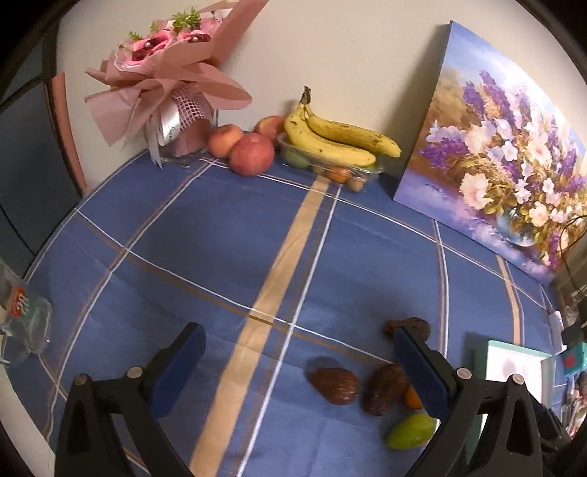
Operator: Please give distance of the brown fruits at 336,385 from the spot at 369,282. Measure in inches. Digits only.
Robot: 5.5
Operator: Depth estimate for the spot at 199,424, please. Measure in inches. Digits only.
Robot: 5.9
Operator: Check: the spot at 394,90 nearer than 6 inches to camera? Write 1 for yes and 0 for no.
Robot: 0
Operator: Say the depth of the brown fruits at 336,385. Measure in inches. Digits only.
Robot: 6.9
Operator: Looking at this photo, what's the depth of the spot at 156,144 (inches)? Digits only.
Robot: 10.9
Operator: How far apart are the spot at 394,90 and the spot at 199,424 in real space, point to point (inches)? Digits only.
Robot: 22.4
